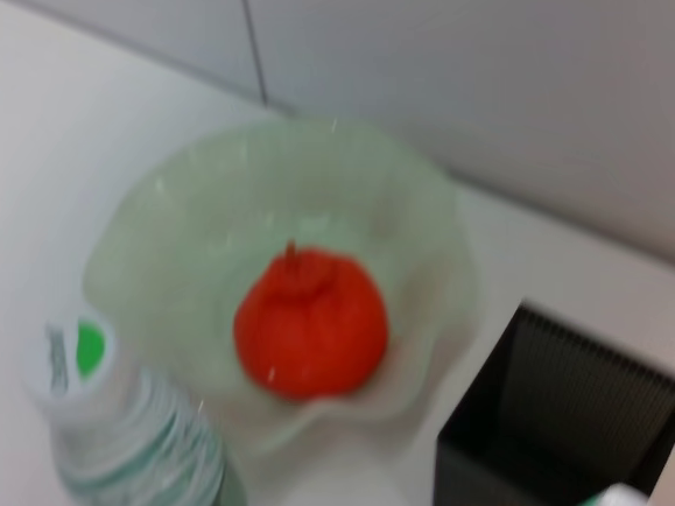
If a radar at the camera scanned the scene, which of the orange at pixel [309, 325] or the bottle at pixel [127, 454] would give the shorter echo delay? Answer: The bottle.
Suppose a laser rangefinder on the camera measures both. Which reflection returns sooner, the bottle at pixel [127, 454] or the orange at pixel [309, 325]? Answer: The bottle.
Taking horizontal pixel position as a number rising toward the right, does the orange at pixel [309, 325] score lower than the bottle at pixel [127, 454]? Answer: No.
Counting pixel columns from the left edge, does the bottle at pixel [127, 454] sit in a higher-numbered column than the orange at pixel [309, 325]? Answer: No.
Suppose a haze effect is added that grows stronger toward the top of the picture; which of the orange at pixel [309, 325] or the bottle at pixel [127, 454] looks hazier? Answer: The orange.
